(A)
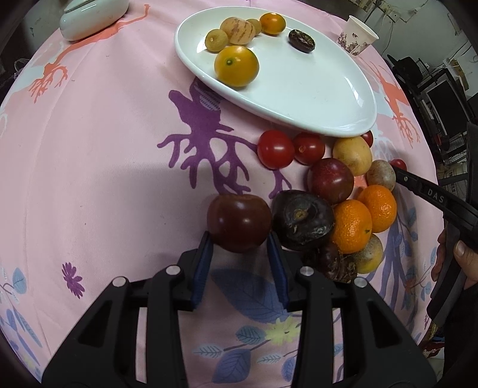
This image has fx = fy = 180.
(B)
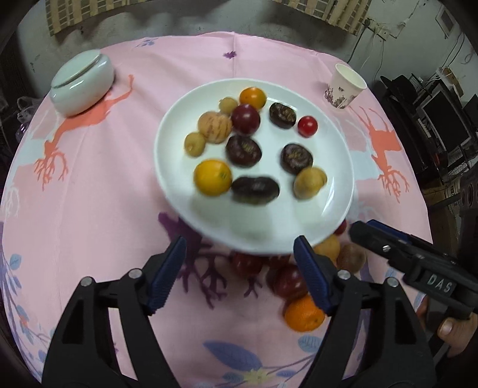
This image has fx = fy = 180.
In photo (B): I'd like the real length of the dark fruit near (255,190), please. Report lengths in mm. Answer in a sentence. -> I make the dark fruit near (255,190) about 49 mm.
